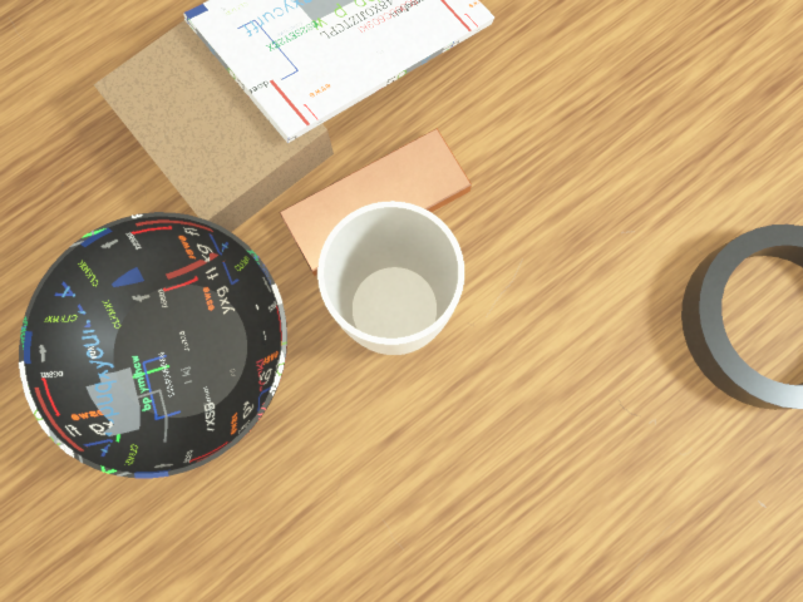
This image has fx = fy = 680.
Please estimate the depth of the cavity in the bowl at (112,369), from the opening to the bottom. 42 millimeters
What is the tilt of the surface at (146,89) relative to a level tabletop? 0 deg
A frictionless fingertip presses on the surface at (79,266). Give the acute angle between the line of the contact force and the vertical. 68 deg
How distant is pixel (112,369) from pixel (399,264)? 169 millimeters
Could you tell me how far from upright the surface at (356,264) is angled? 4 deg
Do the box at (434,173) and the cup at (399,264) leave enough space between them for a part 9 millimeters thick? yes
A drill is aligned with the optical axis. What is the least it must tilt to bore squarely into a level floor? 10 deg
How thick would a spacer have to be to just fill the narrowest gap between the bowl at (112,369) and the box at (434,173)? 29 millimeters
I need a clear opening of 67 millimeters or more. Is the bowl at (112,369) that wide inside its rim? yes
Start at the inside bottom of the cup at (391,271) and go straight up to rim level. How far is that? 93 millimeters
